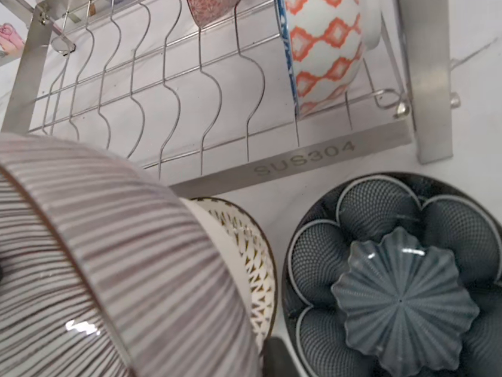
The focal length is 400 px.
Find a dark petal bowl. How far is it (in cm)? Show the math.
Position in the image: (409, 306)
Edges: (377, 360), (433, 246)
Size in pixels = sqrt((433 - 377)^2 + (360 - 246)^2) = 127 px
Real size: about 6.7 cm
Distance from the camera = focal length * real size / size in pixels = 400 * 6.7 / 127 = 21.1 cm
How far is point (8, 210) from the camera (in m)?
0.12
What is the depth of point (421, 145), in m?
0.25
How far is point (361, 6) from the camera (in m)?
0.23
